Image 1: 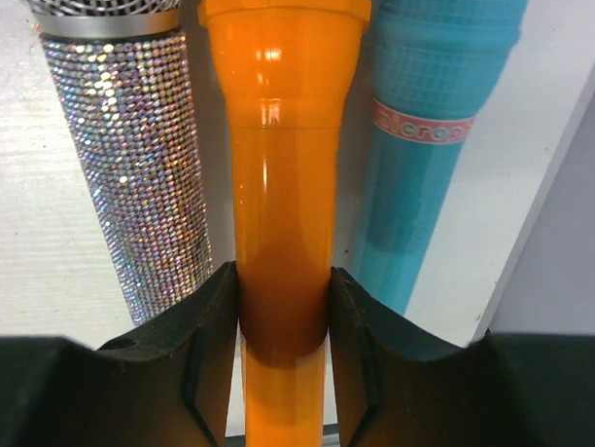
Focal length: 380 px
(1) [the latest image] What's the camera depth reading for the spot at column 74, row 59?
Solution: 0.096 metres
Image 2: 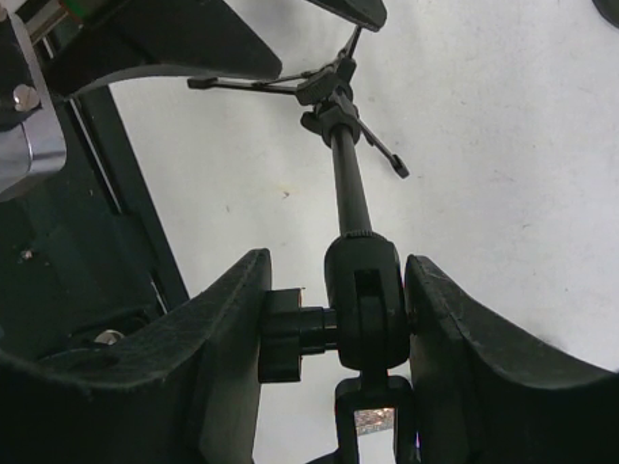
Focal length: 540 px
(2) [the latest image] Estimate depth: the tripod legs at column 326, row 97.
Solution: 0.255 metres
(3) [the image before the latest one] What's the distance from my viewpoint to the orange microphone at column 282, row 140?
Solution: 0.108 metres
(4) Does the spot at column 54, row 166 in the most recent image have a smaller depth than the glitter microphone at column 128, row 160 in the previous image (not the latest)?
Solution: No
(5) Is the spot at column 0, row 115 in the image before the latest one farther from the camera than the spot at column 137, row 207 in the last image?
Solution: No
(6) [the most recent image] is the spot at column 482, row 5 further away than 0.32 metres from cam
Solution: Yes
